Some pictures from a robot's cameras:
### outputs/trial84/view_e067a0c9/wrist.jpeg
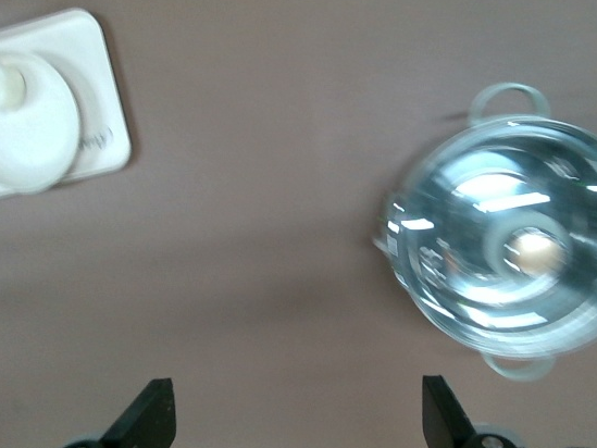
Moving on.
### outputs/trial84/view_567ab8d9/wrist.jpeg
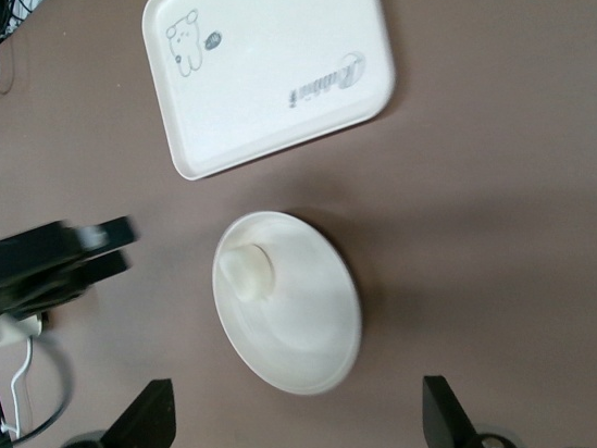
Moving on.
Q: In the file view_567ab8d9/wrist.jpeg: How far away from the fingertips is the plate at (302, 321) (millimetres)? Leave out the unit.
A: 270
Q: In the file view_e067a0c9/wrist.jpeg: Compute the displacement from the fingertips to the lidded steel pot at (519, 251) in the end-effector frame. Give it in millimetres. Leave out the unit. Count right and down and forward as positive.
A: [+185, -16, +214]
